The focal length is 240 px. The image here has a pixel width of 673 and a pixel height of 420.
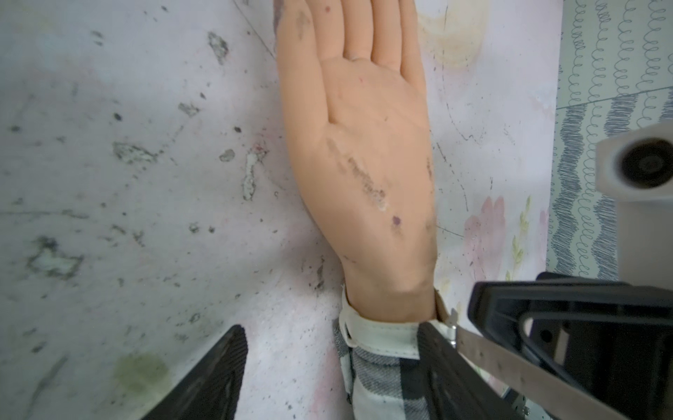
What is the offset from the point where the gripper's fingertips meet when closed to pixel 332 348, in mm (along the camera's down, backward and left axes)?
(28, -43, 0)

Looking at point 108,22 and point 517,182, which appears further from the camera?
point 517,182

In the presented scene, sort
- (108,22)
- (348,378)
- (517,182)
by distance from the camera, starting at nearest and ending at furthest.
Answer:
(108,22)
(348,378)
(517,182)

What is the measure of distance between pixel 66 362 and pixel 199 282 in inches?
1.60

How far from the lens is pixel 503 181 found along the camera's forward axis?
0.899ft

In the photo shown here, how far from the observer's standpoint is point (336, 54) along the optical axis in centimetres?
9.6

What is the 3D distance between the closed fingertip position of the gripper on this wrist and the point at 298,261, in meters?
0.039

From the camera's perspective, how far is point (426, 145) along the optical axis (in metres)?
0.115

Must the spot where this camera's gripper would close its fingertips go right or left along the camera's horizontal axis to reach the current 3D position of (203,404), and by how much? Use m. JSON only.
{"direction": "left", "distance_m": 0.036}

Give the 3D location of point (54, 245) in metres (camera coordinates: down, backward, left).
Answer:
(0.011, -0.071, 0.084)

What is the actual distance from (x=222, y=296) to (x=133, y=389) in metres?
0.039

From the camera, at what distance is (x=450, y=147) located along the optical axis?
0.200m

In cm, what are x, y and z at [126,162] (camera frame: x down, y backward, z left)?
(-1.4, -7.9, 6.9)

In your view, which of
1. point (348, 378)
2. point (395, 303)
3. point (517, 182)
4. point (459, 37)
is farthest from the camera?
point (517, 182)

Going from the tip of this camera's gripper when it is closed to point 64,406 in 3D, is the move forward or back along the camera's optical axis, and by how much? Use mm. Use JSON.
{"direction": "back", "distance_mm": 21}

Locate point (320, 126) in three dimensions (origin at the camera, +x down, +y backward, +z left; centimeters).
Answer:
(-2.7, -8.6, 0.4)

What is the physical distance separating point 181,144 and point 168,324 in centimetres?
6.4

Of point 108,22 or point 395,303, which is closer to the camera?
point 108,22

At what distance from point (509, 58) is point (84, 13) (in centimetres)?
34.7

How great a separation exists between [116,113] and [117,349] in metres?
0.075

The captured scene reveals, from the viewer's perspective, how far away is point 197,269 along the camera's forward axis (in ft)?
0.308

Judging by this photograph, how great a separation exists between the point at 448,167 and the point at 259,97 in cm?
16.5

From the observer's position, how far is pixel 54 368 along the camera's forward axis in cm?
7.3

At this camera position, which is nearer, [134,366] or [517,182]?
[134,366]

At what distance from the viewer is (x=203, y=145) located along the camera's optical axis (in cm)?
9.2

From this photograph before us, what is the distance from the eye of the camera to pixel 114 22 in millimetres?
75

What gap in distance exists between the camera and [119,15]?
0.249ft
